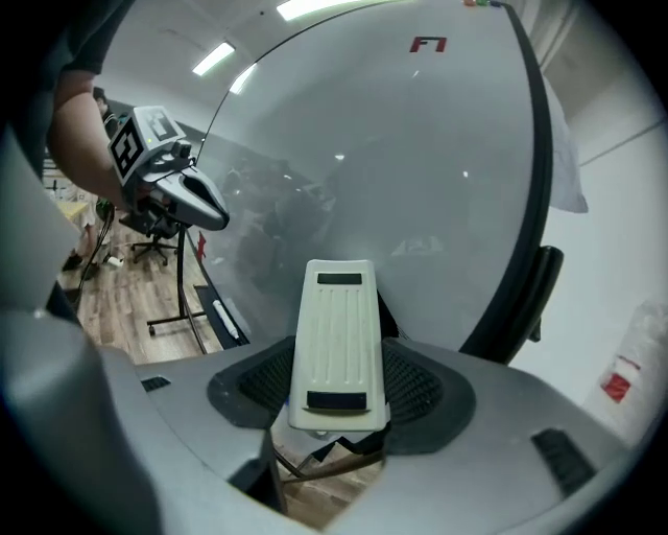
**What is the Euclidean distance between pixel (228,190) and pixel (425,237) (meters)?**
About 0.412 m.

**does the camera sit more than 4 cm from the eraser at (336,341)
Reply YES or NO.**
YES.

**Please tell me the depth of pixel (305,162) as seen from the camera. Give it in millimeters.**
About 188 mm.

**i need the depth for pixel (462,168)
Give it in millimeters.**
About 101 mm.

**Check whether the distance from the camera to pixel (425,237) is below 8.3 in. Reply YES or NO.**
YES.

